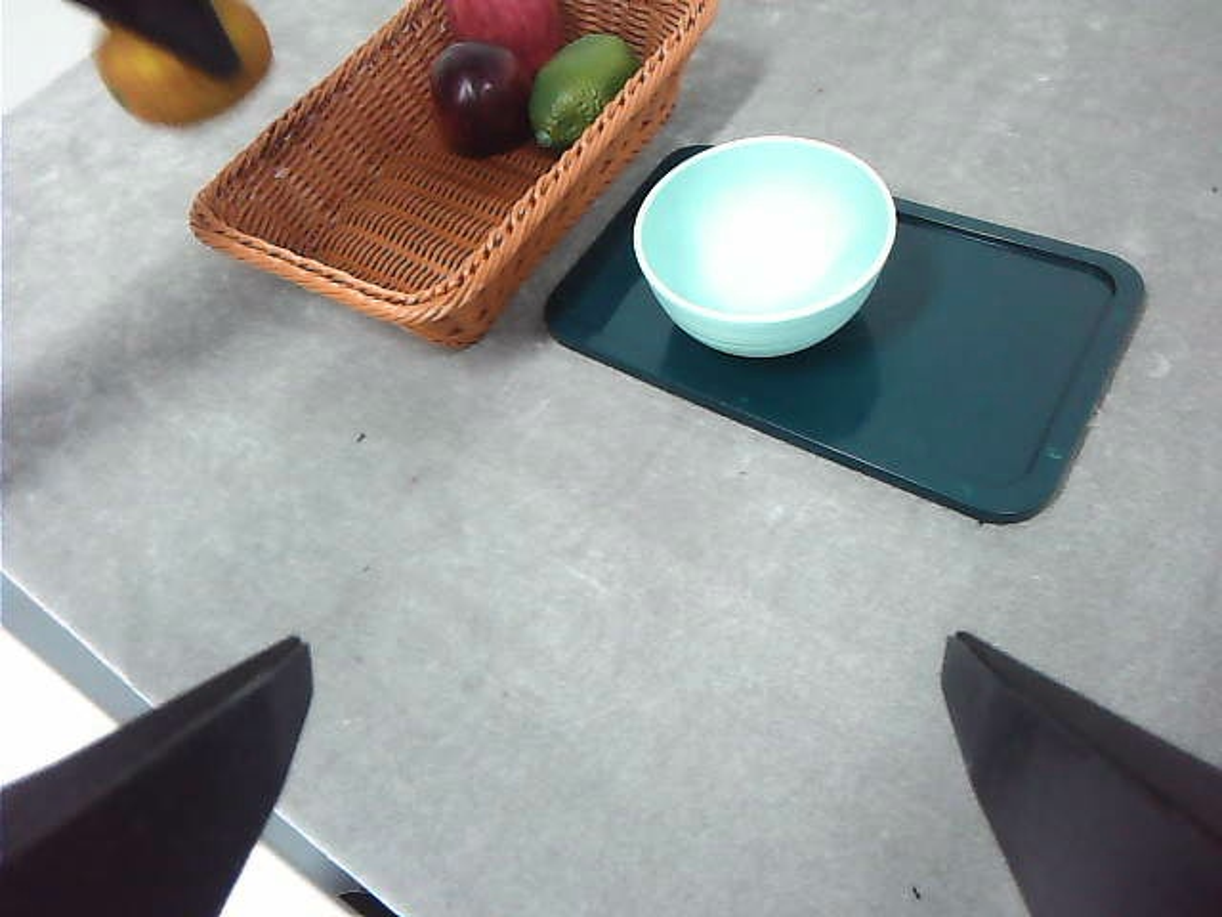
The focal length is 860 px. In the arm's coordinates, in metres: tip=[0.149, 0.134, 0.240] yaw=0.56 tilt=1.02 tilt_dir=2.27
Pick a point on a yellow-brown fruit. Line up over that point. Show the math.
Yellow-brown fruit: pixel (172, 65)
Where the gripper would land: (762, 914)
Error right in the picture ≈ -0.170 m
Error up in the picture ≈ 0.241 m
Picture right, in the arm's axes = (cos(yaw), sin(yaw)) = (cos(0.56), sin(0.56)) = (0.847, 0.531)
Picture up, in the arm's axes = (-sin(yaw), cos(yaw)) = (-0.531, 0.847)
Move = error right × picture right + error up × picture up = -0.170 × (0.847, 0.531) + 0.241 × (-0.531, 0.847) = (-0.272, 0.114) m
Target = tip + move = (0.149, 0.134) + (-0.272, 0.114) = (-0.123, 0.248) m
Distance to move = √((-0.272)² + 0.114²) = 0.295 m
Lined up to begin with (within 0.02 m)? 0.295 ≥ 0.02, so no
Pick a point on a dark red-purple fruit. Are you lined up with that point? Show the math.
Dark red-purple fruit: pixel (478, 98)
Where the gripper would land: (762, 914)
Error right in the picture ≈ -0.120 m
Error up in the picture ≈ 0.403 m
Picture right, in the arm's axes = (cos(yaw), sin(yaw)) = (cos(0.56), sin(0.56)) = (0.847, 0.531)
Picture up, in the arm's axes = (-sin(yaw), cos(yaw)) = (-0.531, 0.847)
Move = error right × picture right + error up × picture up = -0.120 × (0.847, 0.531) + 0.403 × (-0.531, 0.847) = (-0.316, 0.278) m
Target = tip + move = (0.149, 0.134) + (-0.316, 0.278) = (-0.167, 0.412) m
Distance to move = √((-0.316)² + 0.278²) = 0.421 m
Lined up (within 0.02 m)? 0.421 ≥ 0.02, so no
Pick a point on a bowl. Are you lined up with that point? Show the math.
Bowl: pixel (764, 241)
Where the gripper would land: (762, 914)
Error right in the picture ≈ 0.030 m
Error up in the picture ≈ 0.307 m
Picture right, in the arm's axes = (cos(yaw), sin(yaw)) = (cos(0.56), sin(0.56)) = (0.847, 0.531)
Picture up, in the arm's axes = (-sin(yaw), cos(yaw)) = (-0.531, 0.847)
Move = error right × picture right + error up × picture up = 0.030 × (0.847, 0.531) + 0.307 × (-0.531, 0.847) = (-0.138, 0.276) m
Target = tip + move = (0.149, 0.134) + (-0.138, 0.276) = (0.011, 0.410) m
Distance to move = √((-0.138)² + 0.276²) = 0.309 m
Lined up (within 0.02 m)? 0.309 ≥ 0.02, so no
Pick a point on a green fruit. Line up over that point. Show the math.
Green fruit: pixel (579, 86)
Where the gripper would land: (762, 914)
Error right in the picture ≈ -0.062 m
Error up in the picture ≈ 0.402 m
Picture right, in the arm's axes = (cos(yaw), sin(yaw)) = (cos(0.56), sin(0.56)) = (0.847, 0.531)
Picture up, in the arm's axes = (-sin(yaw), cos(yaw)) = (-0.531, 0.847)
Move = error right × picture right + error up × picture up = -0.062 × (0.847, 0.531) + 0.402 × (-0.531, 0.847) = (-0.266, 0.308) m
Target = tip + move = (0.149, 0.134) + (-0.266, 0.308) = (-0.117, 0.442) m
Distance to move = √((-0.266)² + 0.308²) = 0.407 m
Lined up to begin with (within 0.02 m)? 0.407 ≥ 0.02, so no
